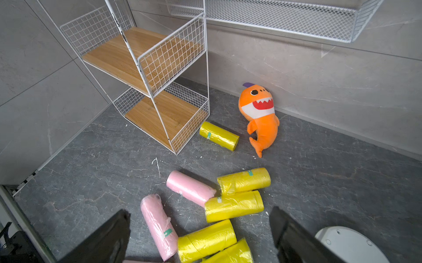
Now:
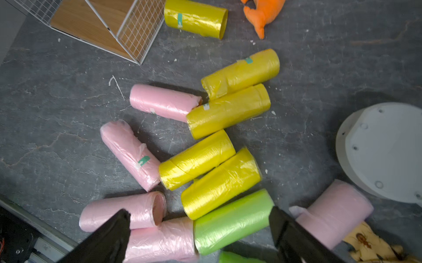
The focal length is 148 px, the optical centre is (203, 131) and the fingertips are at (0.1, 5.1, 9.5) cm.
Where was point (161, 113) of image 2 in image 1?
[187, 196]
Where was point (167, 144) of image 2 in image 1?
[185, 220]
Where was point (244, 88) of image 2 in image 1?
[246, 191]
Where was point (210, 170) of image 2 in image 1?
[216, 252]
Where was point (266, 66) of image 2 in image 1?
[261, 179]
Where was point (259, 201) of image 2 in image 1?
out of view
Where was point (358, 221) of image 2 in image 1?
out of view
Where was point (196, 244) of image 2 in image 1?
out of view
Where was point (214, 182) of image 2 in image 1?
out of view
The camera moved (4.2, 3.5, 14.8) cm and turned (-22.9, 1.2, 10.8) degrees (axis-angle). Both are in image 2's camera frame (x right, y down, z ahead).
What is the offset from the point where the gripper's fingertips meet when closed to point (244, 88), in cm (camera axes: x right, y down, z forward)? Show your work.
Same point in image 1: (246, 191)
Lens distortion: small, but non-square pixels can throw off triangulation
Estimated depth ≈ 26.7 cm
Right of the camera ≈ 7.5 cm
Down from the camera ≈ -7.4 cm
Offset = (right, down, depth) − fingertips = (7.5, -7.4, 26.7) − (0.1, 5.1, 9.5) = (7.4, -12.5, 17.2) cm
Is that point where the fingertips would close? no
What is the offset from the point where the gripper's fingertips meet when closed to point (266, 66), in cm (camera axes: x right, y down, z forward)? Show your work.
Same point in image 1: (261, 179)
Lens distortion: small, but non-square pixels can throw off triangulation
Estimated depth ≈ 25.7 cm
Right of the camera ≈ 11.0 cm
Down from the camera ≈ -10.7 cm
Offset = (right, down, depth) − fingertips = (11.0, -10.7, 25.7) − (0.1, 5.1, 9.5) = (10.9, -15.8, 16.2) cm
Is that point where the fingertips would close? no
